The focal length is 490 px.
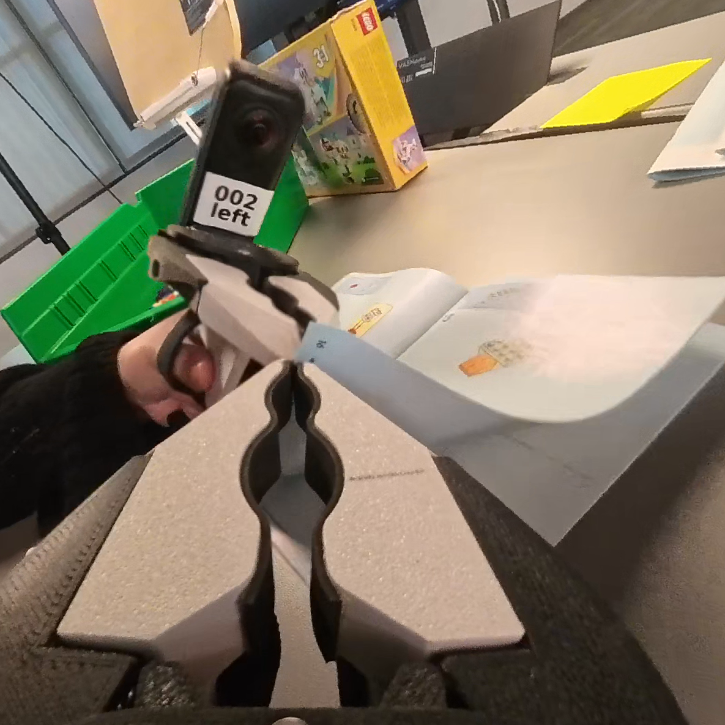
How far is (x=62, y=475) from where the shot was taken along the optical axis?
272 millimetres

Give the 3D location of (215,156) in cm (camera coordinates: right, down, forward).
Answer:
(-7.8, -10.2, 25.4)

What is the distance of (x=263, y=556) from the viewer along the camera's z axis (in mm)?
72

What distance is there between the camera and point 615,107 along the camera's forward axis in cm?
41.0

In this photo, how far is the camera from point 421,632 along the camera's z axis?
0.063 m

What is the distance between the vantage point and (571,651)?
64mm

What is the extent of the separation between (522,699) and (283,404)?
0.266 ft

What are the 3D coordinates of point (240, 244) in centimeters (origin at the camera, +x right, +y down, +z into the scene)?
(-7.2, -6.4, 27.7)

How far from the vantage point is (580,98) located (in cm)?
46.0

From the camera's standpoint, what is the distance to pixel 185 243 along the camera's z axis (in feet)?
0.774

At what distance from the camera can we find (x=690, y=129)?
32.0 centimetres

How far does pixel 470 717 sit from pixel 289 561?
152mm

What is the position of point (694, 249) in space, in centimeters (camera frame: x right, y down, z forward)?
(14.0, -4.6, 24.5)

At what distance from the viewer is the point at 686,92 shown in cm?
37.7

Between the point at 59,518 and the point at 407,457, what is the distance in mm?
280
